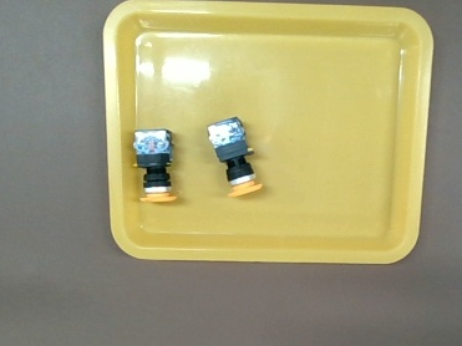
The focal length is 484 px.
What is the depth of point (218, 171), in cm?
53.4
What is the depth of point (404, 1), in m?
0.504
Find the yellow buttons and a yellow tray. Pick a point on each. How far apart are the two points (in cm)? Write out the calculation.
Yellow buttons: pixel (156, 164), depth ≈ 50.2 cm
Yellow tray: pixel (351, 127), depth ≈ 52.8 cm
Difference across the image ≈ 21.2 cm
Depth difference = 52.8 - 50.2 = 2.6 cm
Total distance = √(difference across the image² + depth difference²) = √(21.2² + 2.6²) = 21.4 cm
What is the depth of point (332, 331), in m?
0.570
